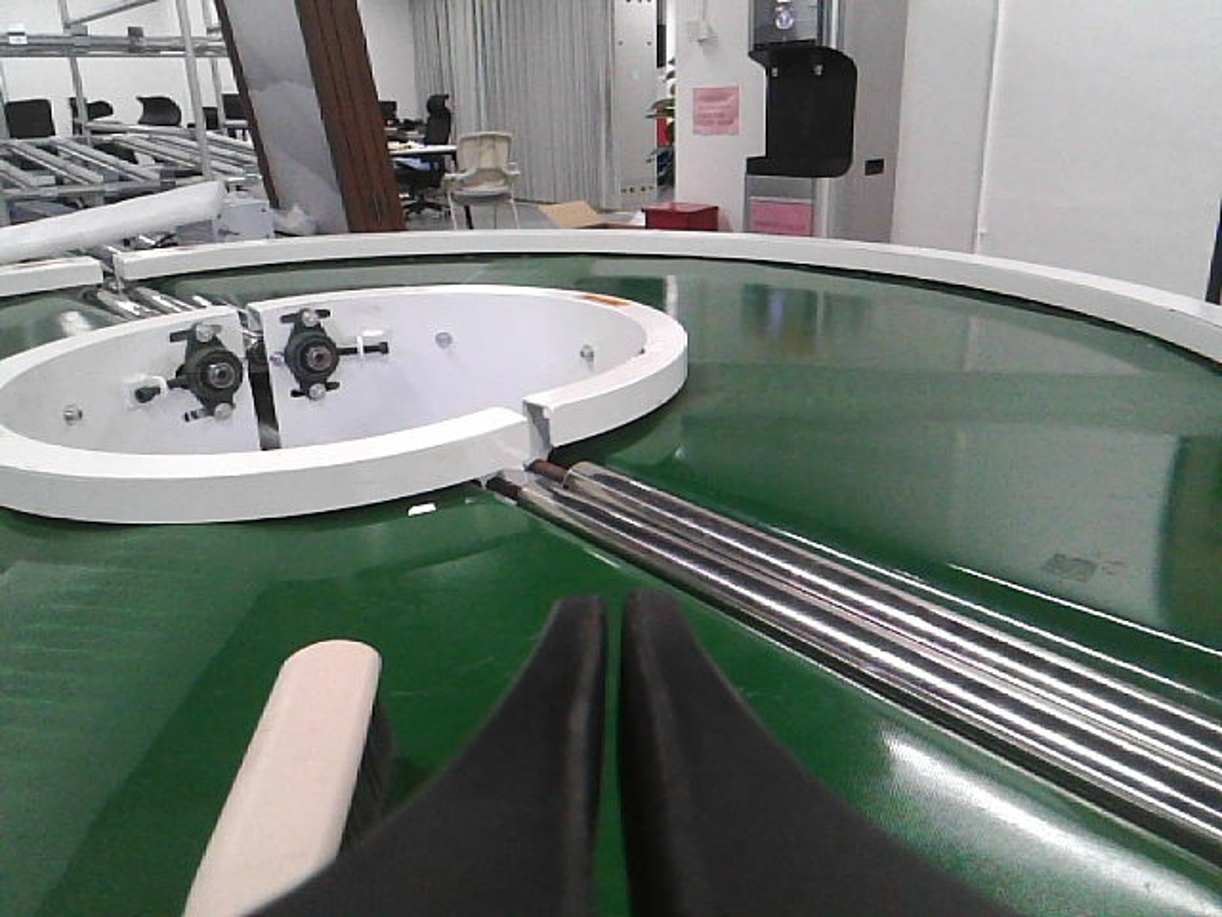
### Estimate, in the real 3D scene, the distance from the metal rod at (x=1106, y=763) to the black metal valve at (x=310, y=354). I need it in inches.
36.3

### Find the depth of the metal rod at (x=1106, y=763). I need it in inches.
14.8

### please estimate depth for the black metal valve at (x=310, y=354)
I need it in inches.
42.9

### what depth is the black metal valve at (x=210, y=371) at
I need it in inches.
39.8

